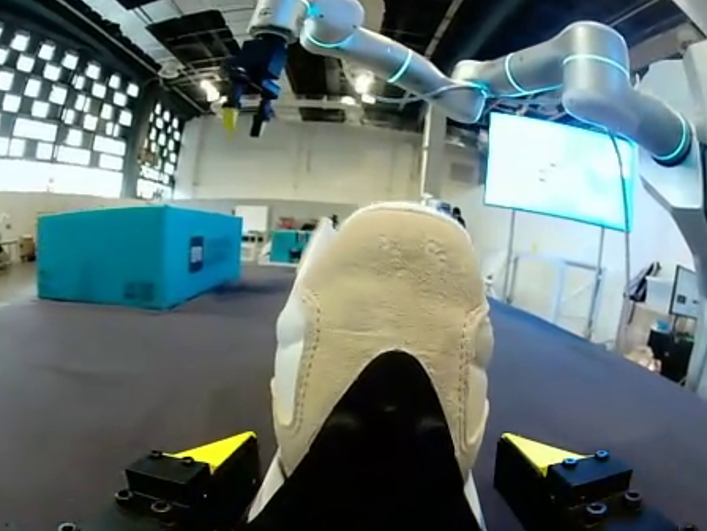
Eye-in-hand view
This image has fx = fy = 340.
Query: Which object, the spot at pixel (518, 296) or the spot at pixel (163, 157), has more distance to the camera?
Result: spot at pixel (163, 157)
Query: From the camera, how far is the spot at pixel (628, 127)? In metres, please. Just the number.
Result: 0.39
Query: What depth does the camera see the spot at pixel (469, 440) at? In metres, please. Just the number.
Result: 0.08
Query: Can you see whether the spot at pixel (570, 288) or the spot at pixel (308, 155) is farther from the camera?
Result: spot at pixel (308, 155)
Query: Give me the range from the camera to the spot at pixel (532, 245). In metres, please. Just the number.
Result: 3.58
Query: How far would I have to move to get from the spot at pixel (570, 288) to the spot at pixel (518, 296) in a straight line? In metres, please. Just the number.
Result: 0.96
